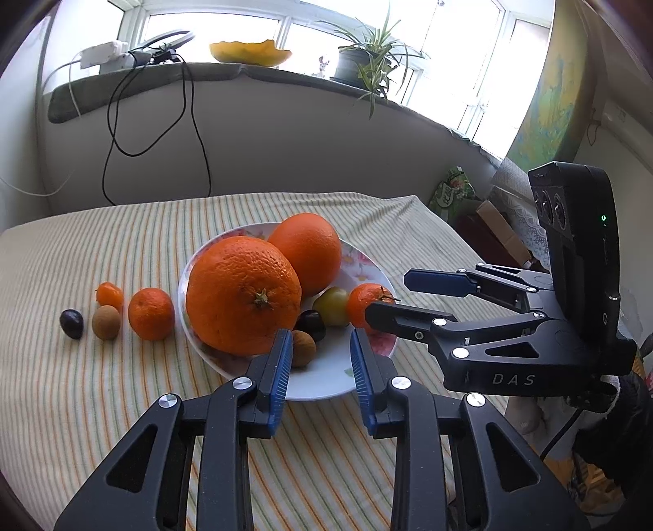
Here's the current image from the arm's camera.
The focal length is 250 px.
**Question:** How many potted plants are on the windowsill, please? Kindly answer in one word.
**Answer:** One

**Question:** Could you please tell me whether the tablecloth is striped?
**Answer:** Yes, the tablecloth has stripes.

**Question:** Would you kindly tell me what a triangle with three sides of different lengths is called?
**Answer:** It is called a scalene triangle.

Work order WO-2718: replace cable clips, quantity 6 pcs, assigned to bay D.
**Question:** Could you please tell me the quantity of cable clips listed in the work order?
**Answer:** The work order lists 6 pcs of cable clips.

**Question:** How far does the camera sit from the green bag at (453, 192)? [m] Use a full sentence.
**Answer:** Seen from the camera, the green bag at (453, 192) lies at a depth of 0.737 metres.

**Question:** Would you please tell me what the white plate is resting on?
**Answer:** A striped tablecloth

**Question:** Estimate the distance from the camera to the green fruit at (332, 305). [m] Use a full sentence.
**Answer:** Along the camera's viewing axis, the green fruit at (332, 305) is 0.189 metres out.

